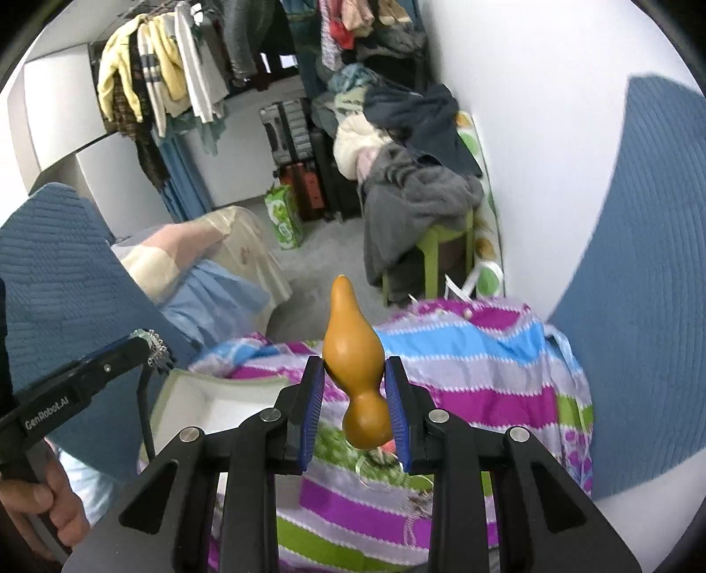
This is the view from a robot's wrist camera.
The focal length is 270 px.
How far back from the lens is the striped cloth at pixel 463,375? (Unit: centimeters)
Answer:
40.5 cm
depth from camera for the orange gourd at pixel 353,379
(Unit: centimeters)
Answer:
11.4 cm
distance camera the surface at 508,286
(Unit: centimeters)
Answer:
77.6 cm
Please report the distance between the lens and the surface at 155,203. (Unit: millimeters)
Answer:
1996 mm
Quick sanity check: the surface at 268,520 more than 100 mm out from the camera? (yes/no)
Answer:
no
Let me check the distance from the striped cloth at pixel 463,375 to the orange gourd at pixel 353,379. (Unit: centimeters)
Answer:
35.8 cm
